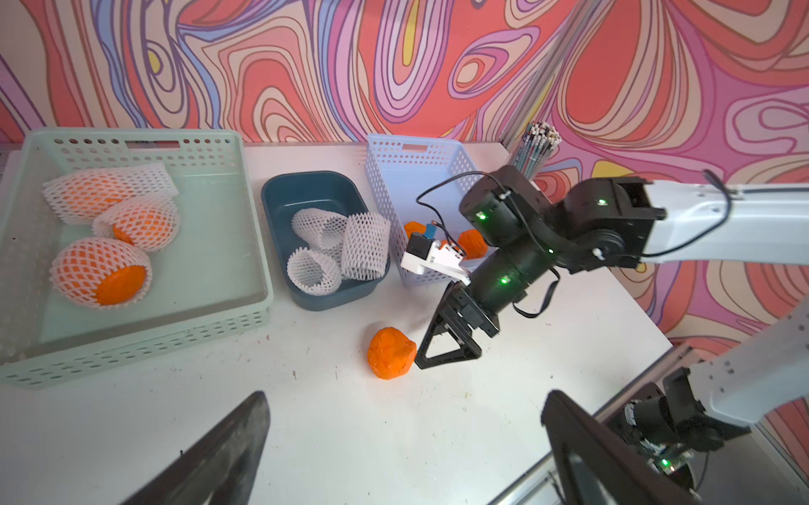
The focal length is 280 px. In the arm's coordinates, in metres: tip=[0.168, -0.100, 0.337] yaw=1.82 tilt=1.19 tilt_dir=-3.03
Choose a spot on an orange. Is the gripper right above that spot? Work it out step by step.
Orange: at (392, 349)
Spot straight below the gripper: (320, 475)
Offset right in the picture ≈ 0.067 m
Offset up in the picture ≈ 0.126 m
Picture right, in the arm's axes = (cos(yaw), sin(yaw)) = (cos(1.82), sin(1.82)) = (-0.247, 0.969)
Picture up, in the arm's axes = (-sin(yaw), cos(yaw)) = (-0.969, -0.247)
Move = offset right · picture right + offset up · picture up = 0.067 · (-0.247, 0.969) + 0.126 · (-0.969, -0.247) = (-0.139, 0.034) m
Target = tip + move = (0.168, -0.100) + (-0.139, 0.034) = (0.029, -0.066) m
Length of the move = √((-0.139)² + 0.034²) = 0.143 m
Lined up (within 0.02 m)? 0.143 ≥ 0.02, so no
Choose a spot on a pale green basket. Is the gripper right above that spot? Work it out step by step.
Pale green basket: at (209, 297)
Spot straight below the gripper: (320, 475)
Offset right in the picture ≈ -0.192 m
Offset up in the picture ≈ 0.190 m
Picture right, in the arm's axes = (cos(yaw), sin(yaw)) = (cos(1.82), sin(1.82)) = (-0.247, 0.969)
Picture up, in the arm's axes = (-sin(yaw), cos(yaw)) = (-0.969, -0.247)
Move = offset right · picture right + offset up · picture up = -0.192 · (-0.247, 0.969) + 0.190 · (-0.969, -0.247) = (-0.137, -0.233) m
Target = tip + move = (0.168, -0.100) + (-0.137, -0.233) = (0.031, -0.333) m
Length of the move = √((-0.137)² + (-0.233)²) = 0.270 m
Lined up (within 0.02 m)? 0.270 ≥ 0.02, so no
